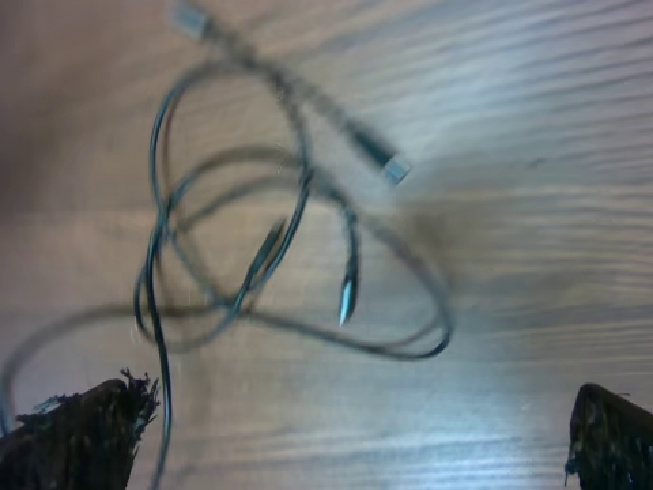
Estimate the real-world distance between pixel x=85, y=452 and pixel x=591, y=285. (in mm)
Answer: 266
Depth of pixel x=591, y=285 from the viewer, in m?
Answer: 0.253
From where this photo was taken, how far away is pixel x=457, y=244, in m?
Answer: 0.271
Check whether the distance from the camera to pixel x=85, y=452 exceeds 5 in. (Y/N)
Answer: N.
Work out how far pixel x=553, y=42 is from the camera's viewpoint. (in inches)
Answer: 9.3
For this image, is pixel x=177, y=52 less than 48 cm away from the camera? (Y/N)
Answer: Y.
